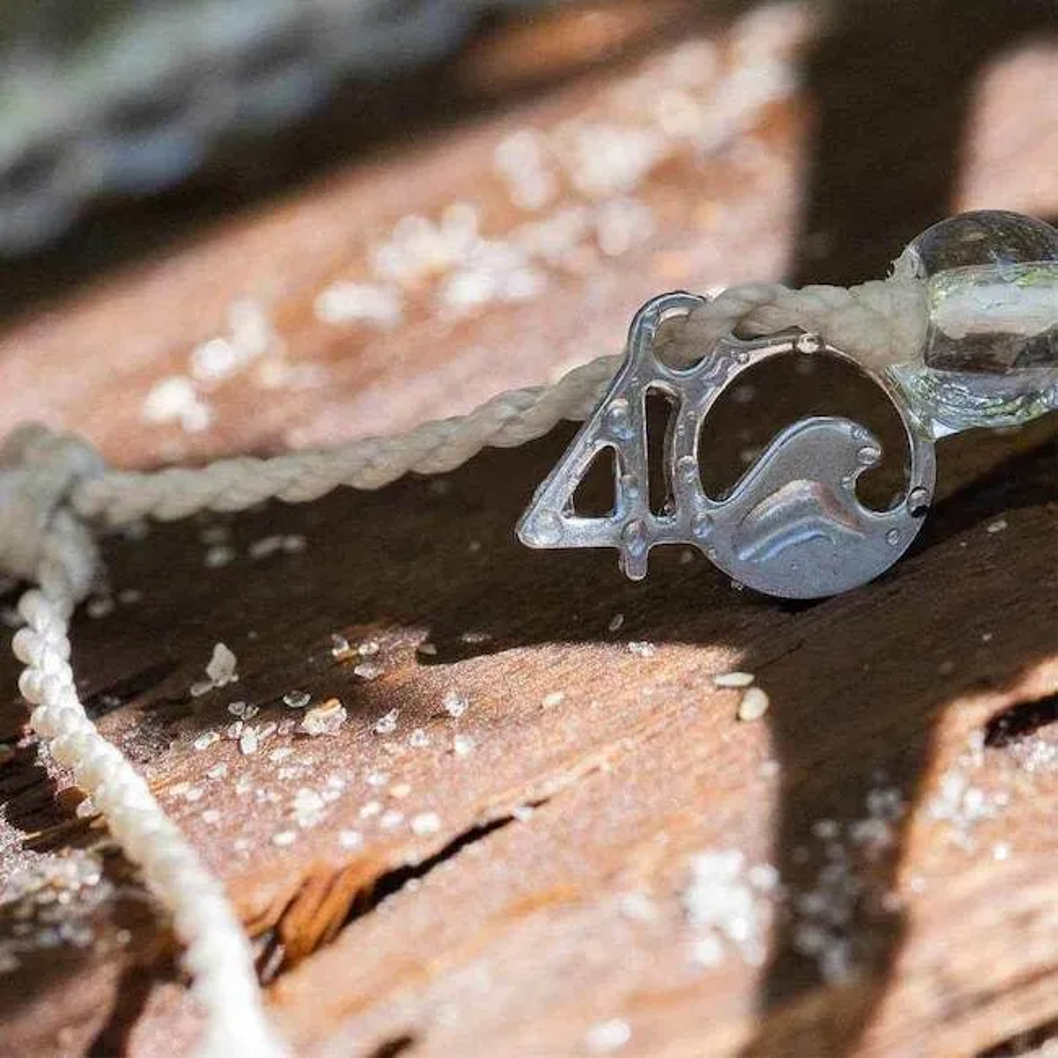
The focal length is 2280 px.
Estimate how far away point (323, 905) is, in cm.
8.8
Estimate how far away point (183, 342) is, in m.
0.129
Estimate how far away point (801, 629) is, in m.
0.097
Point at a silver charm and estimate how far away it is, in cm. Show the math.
Position in the image: (765, 505)
Endpoints: (573, 443), (922, 515)
Size in pixels = √((922 - 573)² + (515 - 443)²) = 356 px
Actual size ≈ 1.5 cm
Distance from the camera = focal length × actual size / size in pixels = 2280 × 1.5 / 356 = 9.6 cm
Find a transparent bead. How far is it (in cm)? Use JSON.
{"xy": [985, 321], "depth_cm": 9.5}
